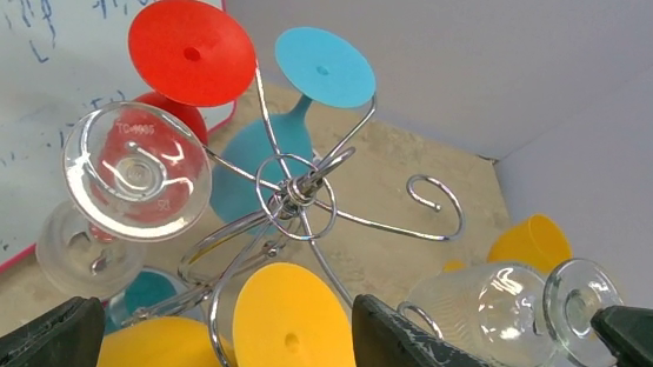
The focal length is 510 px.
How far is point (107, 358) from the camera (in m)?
0.295
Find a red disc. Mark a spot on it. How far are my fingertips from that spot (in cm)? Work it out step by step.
Where the fingertips would meet: pixel (225, 307), depth ≈ 14.8 cm
Red disc: pixel (191, 46), depth ≈ 29.0 cm
Ahead = object depth - fingertip depth = 29.0 - 14.8 = 14.2 cm
Right of the fingertips ≈ -2.7 cm
Down from the fingertips ≈ -12.5 cm
Straight-line distance = √(ahead² + right² + down²) = √(14.2² + (-2.7)² + (-12.5)²) = 19.1 cm
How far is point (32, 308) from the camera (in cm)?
50.5
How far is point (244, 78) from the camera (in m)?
0.291
